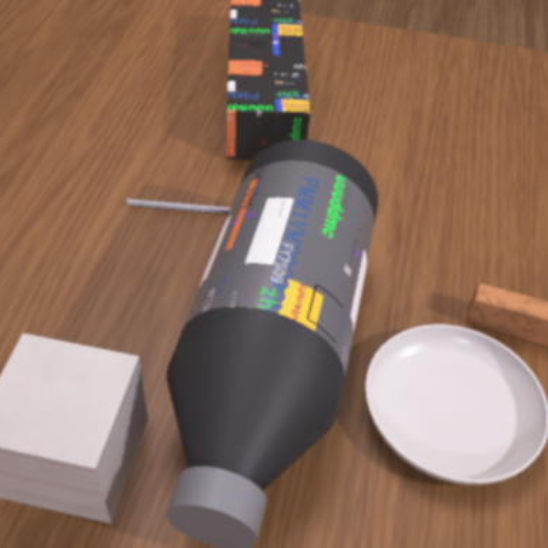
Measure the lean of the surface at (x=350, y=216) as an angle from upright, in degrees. roughly 48 deg
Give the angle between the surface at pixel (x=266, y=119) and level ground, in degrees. roughly 88 deg
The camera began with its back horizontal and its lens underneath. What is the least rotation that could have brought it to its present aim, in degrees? roughly 42 deg
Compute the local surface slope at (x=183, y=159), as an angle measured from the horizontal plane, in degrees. roughly 0 deg
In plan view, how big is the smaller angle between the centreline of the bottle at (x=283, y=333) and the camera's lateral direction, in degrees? roughly 77 deg
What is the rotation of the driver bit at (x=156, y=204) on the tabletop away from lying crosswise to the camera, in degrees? roughly 4 deg
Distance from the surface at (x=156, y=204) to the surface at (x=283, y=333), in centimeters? roughly 15cm
